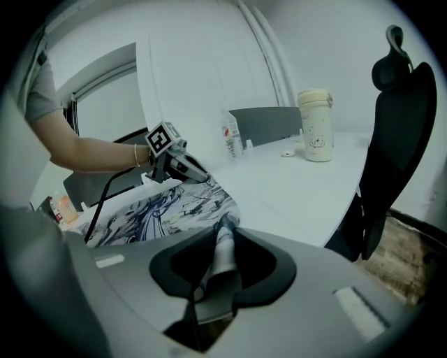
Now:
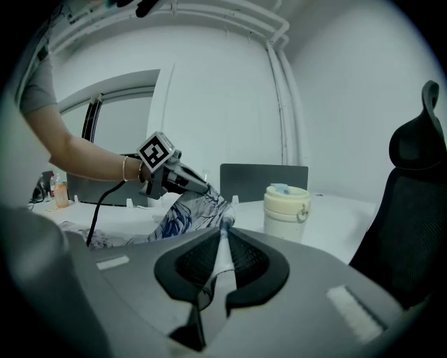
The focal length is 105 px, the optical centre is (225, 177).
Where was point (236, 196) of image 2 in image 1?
[249, 140]
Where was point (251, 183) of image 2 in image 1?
[259, 126]
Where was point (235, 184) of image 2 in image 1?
[245, 128]
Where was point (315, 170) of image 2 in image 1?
hidden
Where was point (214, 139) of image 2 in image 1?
[212, 93]
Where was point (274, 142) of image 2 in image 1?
[267, 89]
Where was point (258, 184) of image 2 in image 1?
[265, 126]
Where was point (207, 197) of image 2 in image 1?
moved
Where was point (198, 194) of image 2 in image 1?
moved
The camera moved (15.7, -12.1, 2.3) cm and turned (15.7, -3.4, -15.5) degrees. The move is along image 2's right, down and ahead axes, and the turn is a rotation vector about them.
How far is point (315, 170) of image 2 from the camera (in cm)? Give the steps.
Same point in image 1: hidden, so can't triangulate
Depth ~ 82.1 cm
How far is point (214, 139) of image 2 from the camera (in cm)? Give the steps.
Same point in image 1: (212, 93)
Lens distortion: too large to triangulate
Depth ~ 69.4 cm
